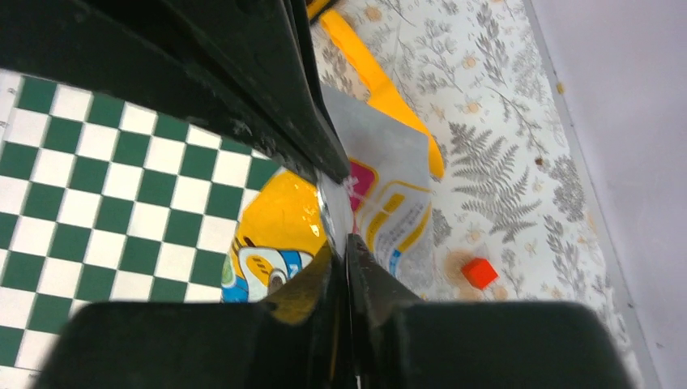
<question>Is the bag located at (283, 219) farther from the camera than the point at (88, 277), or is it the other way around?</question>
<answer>point at (88, 277)</answer>
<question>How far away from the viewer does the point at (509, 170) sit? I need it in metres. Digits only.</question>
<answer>0.422</answer>
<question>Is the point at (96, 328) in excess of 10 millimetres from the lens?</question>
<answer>Yep.</answer>
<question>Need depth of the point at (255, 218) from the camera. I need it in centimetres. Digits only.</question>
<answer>19.2</answer>
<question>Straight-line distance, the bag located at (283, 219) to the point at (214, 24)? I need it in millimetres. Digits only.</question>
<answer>125</answer>
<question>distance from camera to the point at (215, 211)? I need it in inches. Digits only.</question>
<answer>15.2</answer>
